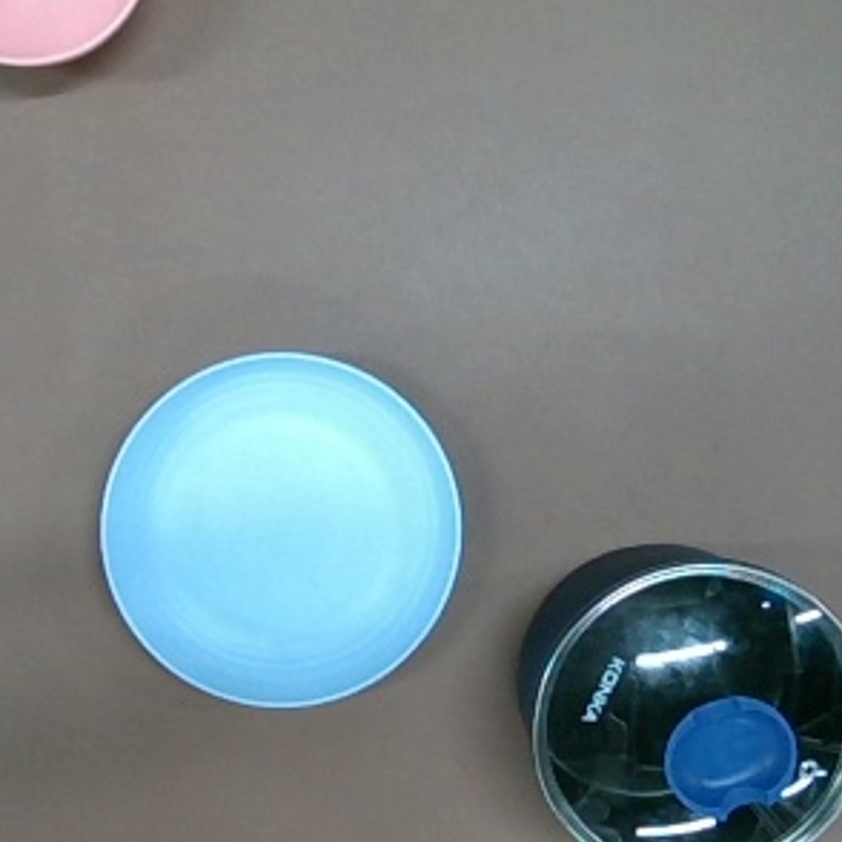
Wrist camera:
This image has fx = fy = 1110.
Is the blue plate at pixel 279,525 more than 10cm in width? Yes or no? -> yes
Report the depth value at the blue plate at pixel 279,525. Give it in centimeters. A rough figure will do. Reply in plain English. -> In camera coordinates, the blue plate at pixel 279,525 has a depth of 64cm.
